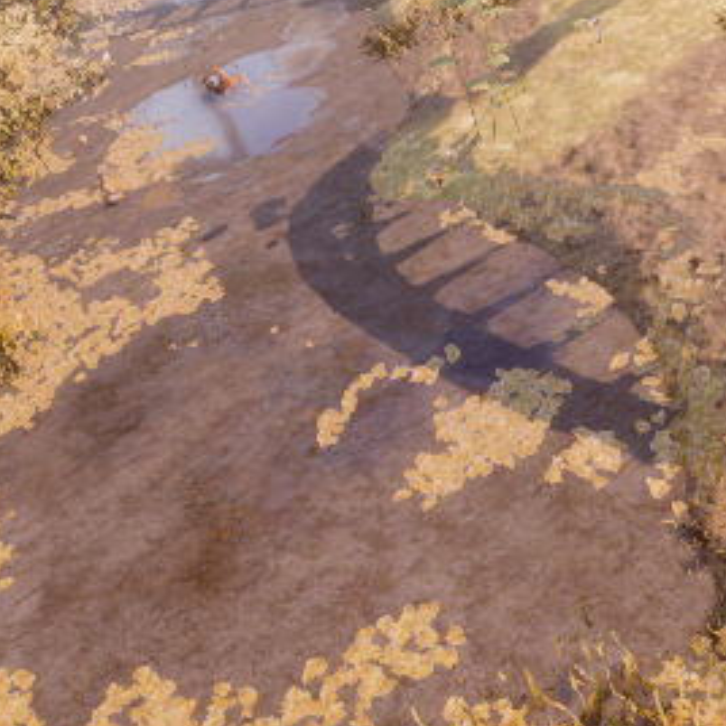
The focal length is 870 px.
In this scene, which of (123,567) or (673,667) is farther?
(123,567)

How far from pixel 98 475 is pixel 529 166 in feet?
19.2

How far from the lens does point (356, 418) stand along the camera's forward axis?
8.31 metres

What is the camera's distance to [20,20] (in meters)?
22.9

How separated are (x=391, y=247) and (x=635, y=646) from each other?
6.13 metres

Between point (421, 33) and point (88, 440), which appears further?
point (421, 33)

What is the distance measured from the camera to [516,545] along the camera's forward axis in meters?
6.50

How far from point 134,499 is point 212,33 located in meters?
14.5

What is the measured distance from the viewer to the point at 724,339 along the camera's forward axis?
690 centimetres

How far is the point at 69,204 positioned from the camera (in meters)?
14.8

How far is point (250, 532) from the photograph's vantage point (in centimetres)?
766

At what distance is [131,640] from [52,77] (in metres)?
15.4

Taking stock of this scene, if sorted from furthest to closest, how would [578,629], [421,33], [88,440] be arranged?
[421,33] → [88,440] → [578,629]

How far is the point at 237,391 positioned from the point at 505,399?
2.98 m

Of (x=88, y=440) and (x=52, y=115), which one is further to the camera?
(x=52, y=115)

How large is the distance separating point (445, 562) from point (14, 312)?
7983mm

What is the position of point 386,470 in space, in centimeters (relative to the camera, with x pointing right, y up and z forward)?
(25, -94, 764)

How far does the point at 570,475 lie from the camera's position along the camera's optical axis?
683 cm

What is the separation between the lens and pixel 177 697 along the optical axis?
661cm

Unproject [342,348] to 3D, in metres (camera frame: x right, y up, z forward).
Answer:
(-0.15, 0.15, 9.27)

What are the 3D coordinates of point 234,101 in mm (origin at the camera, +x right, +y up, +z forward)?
(-2178, 4703, 16269)

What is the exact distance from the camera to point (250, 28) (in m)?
19.6

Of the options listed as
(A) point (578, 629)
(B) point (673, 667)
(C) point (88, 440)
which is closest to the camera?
(B) point (673, 667)
